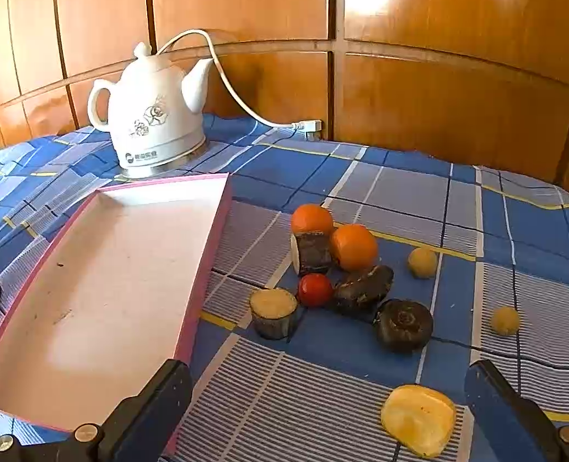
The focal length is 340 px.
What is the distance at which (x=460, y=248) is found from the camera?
309mm

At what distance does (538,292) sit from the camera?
9.81 inches

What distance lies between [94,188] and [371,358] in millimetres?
470

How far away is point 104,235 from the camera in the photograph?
359 millimetres

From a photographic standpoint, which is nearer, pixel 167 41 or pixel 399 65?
pixel 399 65

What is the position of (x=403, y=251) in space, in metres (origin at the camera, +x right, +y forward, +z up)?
(0.114, 0.312, -0.019)

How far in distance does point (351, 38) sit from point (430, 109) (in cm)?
16.5

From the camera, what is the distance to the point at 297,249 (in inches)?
10.99

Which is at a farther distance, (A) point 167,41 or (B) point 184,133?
(A) point 167,41

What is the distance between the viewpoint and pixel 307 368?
218mm

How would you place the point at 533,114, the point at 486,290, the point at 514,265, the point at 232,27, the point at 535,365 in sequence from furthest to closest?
the point at 232,27, the point at 533,114, the point at 514,265, the point at 486,290, the point at 535,365

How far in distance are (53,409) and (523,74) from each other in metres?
0.656

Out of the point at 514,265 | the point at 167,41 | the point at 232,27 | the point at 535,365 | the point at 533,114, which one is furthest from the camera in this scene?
the point at 167,41

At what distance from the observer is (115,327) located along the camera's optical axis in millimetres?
250

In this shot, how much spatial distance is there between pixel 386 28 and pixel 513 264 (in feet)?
1.223

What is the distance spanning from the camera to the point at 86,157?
55.6 centimetres

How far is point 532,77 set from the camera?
35.8 centimetres

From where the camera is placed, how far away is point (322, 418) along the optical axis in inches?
7.28

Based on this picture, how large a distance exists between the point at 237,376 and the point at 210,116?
55.2 centimetres

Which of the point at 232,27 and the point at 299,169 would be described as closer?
the point at 299,169

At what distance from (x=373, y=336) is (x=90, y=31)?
895mm

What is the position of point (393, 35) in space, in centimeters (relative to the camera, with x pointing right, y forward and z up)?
(15.0, 42.3, 29.5)

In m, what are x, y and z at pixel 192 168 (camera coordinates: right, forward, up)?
(-0.138, 0.488, 0.094)
